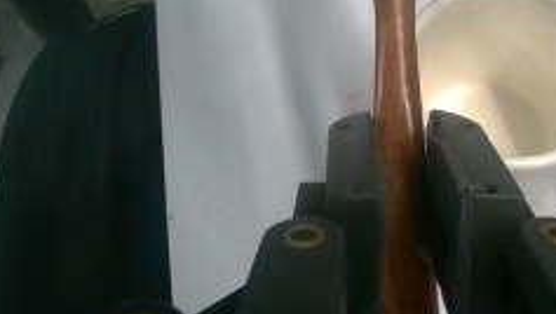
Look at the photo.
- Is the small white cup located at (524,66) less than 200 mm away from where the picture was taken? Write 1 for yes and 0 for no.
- 1
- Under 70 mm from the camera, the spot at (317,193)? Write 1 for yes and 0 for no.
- 0
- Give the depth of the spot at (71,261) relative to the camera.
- 299 mm
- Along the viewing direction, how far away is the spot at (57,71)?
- 353 mm
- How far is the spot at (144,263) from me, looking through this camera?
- 291 mm
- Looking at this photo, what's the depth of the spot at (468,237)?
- 72 mm
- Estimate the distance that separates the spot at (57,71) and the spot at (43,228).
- 106 mm
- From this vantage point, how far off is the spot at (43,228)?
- 308 mm
